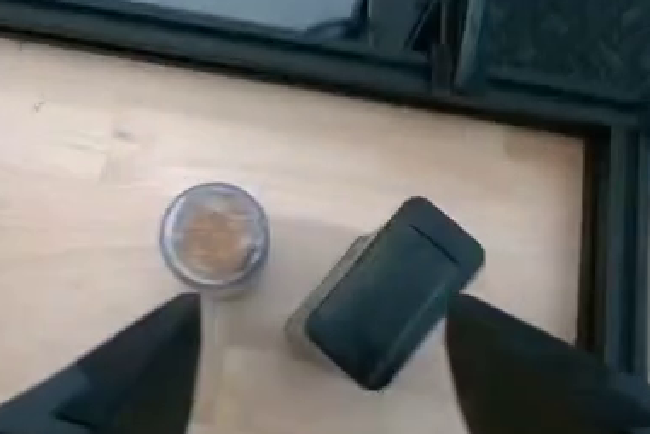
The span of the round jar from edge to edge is 3.8 cm.
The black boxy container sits 16.7 cm from the camera.
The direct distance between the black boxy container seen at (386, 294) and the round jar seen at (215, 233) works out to 6.2 cm.
